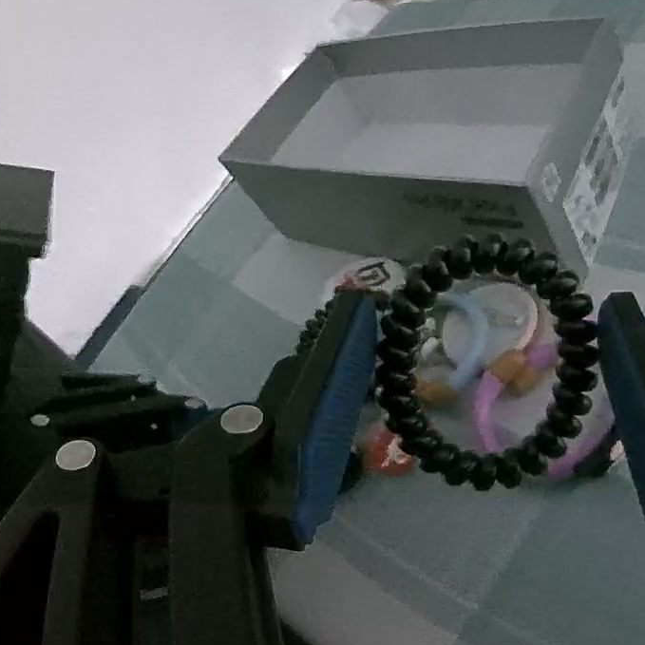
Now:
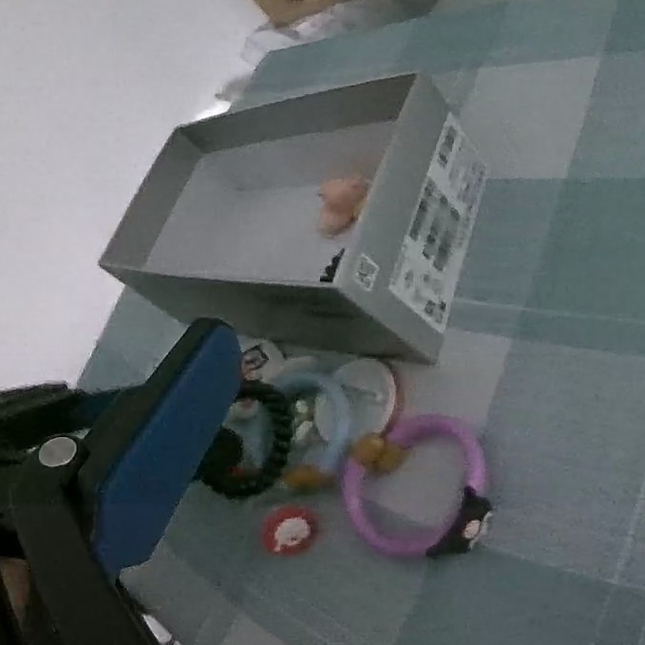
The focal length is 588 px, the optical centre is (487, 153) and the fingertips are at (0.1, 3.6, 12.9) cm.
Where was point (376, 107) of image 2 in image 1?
[548, 46]
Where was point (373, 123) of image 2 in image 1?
[530, 65]
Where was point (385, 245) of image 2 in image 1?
[566, 162]
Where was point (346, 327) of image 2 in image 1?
[509, 238]
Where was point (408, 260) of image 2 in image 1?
[580, 185]
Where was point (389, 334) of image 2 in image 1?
[550, 254]
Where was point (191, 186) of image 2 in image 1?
[320, 105]
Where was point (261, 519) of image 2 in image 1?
[366, 436]
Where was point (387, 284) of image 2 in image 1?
[562, 200]
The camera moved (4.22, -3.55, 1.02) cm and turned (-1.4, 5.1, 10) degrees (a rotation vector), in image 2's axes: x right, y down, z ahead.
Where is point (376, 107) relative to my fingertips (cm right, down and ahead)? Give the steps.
In image 1: (548, 46)
Lens distortion: small
With the camera's turn undone = (548, 46) rotated by (1.4, -5.1, -10) degrees = (475, 27)
Disparity in x = 475 − 376 = 99 px
Pixels from centre = 475 − 487 = -12 px
Depth = (focal length × move right − pixels from centre × move ahead) ÷ disparity = (588 × 4.22 − (-12) × 1.02) ÷ 99 = (2481.36 − (-12.24)) ÷ 99 = 2493.6 ÷ 99 = 25.2 cm
Right of the camera = (x − centre x) × depth ÷ focal length = (376 − 487) × 25.2 ÷ 588 = -4.8 cm
Down from the camera = (y − centre y) × depth ÷ focal length = (107 − 153) × 25.2 ÷ 588 = -2.0 cm
Offset = (right, down, depth) − fingertips = (-4.8, -2.0, 25.2) − (0.1, 3.6, 12.9) = (-4.9, -5.6, 12.3) cm
If I closed now, would that point be between the fingertips? no
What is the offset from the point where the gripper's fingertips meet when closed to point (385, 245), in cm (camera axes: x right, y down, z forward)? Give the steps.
In image 1: (566, 162)
Lens distortion: small
With the camera's turn undone = (566, 162) rotated by (1.4, -5.1, -10) degrees = (513, 138)
Disparity in x = 513 − 385 = 128 px
Pixels from centre = 513 − 487 = 26 px
Depth = (focal length × move right − pixels from centre × move ahead) ÷ disparity = (588 × 4.22 − 26 × 1.02) ÷ 128 = (2481.36 − 26.52) ÷ 128 = 2454.84 ÷ 128 = 19.2 cm
Right of the camera = (x − centre x) × depth ÷ focal length = (385 − 487) × 19.2 ÷ 588 = -3.3 cm
Down from the camera = (y − centre y) × depth ÷ focal length = (245 − 153) × 19.2 ÷ 588 = 3.0 cm
Offset = (right, down, depth) − fingertips = (-3.3, 3.0, 19.2) − (0.1, 3.6, 12.9) = (-3.4, -0.6, 6.3) cm
If I closed now, would that point be between the fingertips? no
